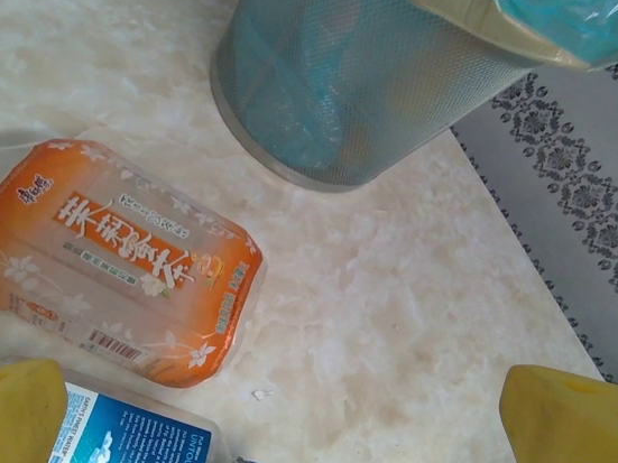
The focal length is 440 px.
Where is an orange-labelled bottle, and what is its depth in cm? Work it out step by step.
Location: (113, 259)
Opposite edges: (47, 328), (127, 162)
Size in the image = √((127 - 47)² + (328 - 162)²) = 184 px
Real size ≈ 10.1 cm
Depth = focal length × real size / size in the image = 440 × 10.1 / 184 = 24.2 cm
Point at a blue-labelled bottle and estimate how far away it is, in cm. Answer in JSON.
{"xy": [136, 451], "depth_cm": 20.7}
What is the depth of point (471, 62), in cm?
29.7
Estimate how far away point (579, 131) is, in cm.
56.8
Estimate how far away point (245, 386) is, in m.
0.308
